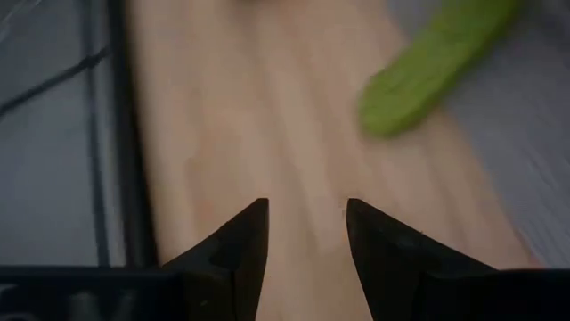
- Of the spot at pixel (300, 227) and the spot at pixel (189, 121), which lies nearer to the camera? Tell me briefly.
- Looks like the spot at pixel (300, 227).
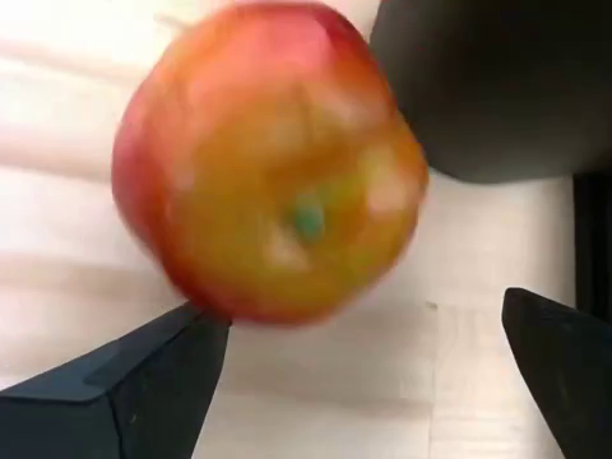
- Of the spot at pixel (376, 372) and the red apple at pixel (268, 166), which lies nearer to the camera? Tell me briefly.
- Looks like the red apple at pixel (268, 166).
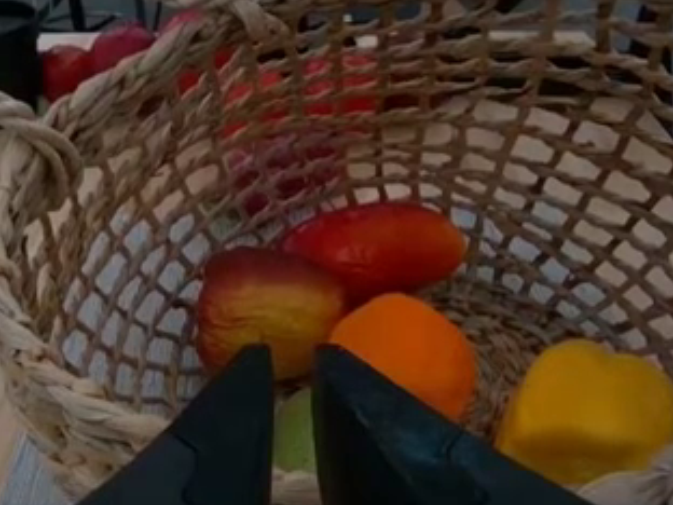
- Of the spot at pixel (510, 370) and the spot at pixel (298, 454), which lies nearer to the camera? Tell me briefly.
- Looks like the spot at pixel (298, 454).
